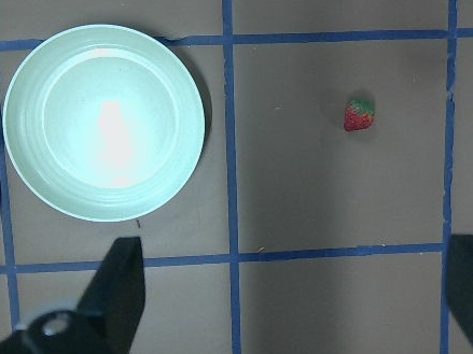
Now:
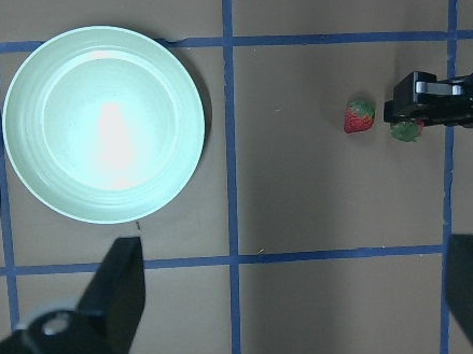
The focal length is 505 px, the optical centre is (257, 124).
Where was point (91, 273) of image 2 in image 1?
[91, 272]
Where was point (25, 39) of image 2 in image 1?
[25, 37]
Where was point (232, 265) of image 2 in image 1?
[232, 263]
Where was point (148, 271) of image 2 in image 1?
[148, 270]
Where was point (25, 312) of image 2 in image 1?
[25, 312]
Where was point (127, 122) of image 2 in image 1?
[127, 120]
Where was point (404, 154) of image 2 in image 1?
[404, 152]
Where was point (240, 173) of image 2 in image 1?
[240, 172]
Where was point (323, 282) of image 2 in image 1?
[323, 280]
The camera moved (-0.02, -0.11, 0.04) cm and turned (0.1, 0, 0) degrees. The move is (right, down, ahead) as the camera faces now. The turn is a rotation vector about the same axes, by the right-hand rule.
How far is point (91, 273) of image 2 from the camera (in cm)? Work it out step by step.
Same point in image 1: (91, 272)
Lens distortion: small
With the camera's turn undone = (91, 272) rotated by (-0.1, 0, 0) degrees = (91, 273)
Parallax in x = 91 - 91 = 0 px, too small to triangulate
Estimated depth: about 54.1 cm
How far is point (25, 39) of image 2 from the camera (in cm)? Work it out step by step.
Same point in image 1: (25, 37)
Lens distortion: small
With the camera's turn undone = (25, 37) rotated by (-0.1, 0, 0) degrees = (25, 38)
Parallax in y = 38 - 39 = -1 px, too small to triangulate
Estimated depth: about 50.6 cm
